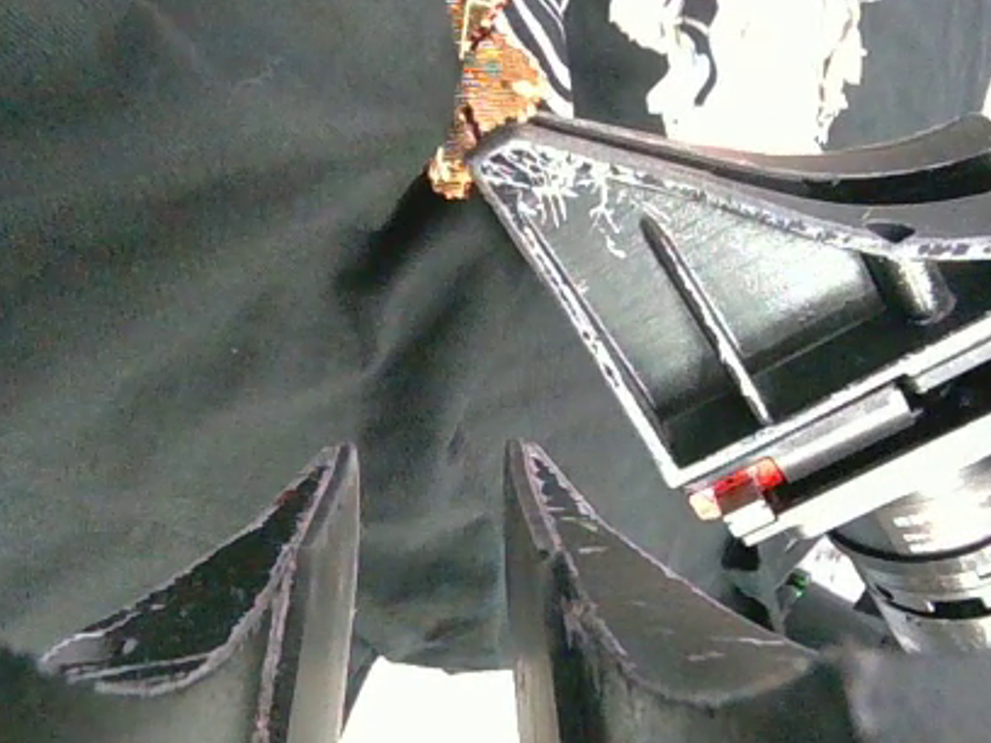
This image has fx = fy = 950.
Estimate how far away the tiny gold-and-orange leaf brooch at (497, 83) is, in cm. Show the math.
Actual size ≈ 1.8 cm
Edges: (461, 80), (548, 88)
Size in pixels = sqrt((548 - 461)^2 + (88 - 80)^2) = 87 px
Depth = focal length * actual size / size in pixels = 950 * 1.8 / 87 = 19.7 cm
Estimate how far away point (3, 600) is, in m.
0.169
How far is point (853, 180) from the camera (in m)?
0.205
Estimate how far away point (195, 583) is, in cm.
9.2
